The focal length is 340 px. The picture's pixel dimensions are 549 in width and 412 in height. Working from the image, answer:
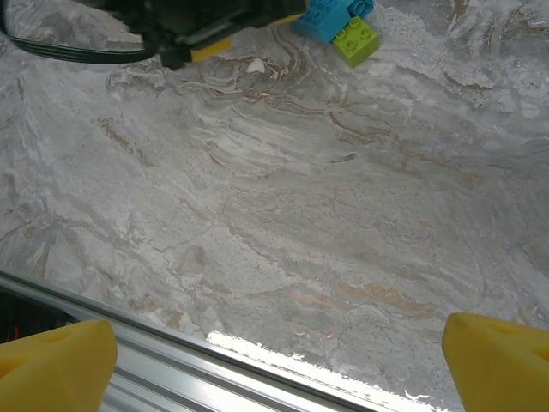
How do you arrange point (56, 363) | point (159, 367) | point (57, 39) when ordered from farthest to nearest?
point (57, 39), point (159, 367), point (56, 363)

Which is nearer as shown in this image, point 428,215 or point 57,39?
point 428,215

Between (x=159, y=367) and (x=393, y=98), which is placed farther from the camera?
(x=159, y=367)

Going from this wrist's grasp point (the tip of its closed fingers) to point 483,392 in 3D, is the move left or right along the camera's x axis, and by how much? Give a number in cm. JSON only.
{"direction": "right", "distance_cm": 4.8}

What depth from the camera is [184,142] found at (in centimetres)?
38.1

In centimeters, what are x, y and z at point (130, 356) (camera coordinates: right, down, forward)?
(-15.4, 16.0, 35.3)

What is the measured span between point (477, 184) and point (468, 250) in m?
0.053

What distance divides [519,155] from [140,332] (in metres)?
0.389

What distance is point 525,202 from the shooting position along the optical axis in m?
0.251

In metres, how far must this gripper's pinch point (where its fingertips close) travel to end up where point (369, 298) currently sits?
0.204

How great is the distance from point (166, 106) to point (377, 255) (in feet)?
0.968

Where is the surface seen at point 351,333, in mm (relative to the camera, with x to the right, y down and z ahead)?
(63, 106, 278)

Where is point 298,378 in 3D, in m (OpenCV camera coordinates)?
(0.019, 0.148, 0.287)

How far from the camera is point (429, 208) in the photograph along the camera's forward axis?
0.901 ft

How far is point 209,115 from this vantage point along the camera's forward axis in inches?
14.75

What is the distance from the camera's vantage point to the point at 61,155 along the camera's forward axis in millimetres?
453

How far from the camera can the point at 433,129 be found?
285 mm

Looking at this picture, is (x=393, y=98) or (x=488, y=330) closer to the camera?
(x=488, y=330)

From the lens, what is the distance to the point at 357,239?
0.291 metres

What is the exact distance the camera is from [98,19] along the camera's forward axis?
48.2 centimetres

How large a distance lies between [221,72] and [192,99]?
4.6cm

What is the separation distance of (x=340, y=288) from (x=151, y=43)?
9.58 inches

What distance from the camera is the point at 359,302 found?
28.0 centimetres

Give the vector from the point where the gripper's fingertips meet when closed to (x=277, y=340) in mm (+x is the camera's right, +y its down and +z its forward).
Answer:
(1, 84, 206)

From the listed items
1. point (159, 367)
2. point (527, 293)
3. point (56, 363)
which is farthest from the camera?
point (159, 367)

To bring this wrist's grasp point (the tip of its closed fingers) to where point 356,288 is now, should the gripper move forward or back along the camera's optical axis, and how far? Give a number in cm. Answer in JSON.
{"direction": "forward", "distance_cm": 19.0}

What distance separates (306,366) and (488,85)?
0.282 m
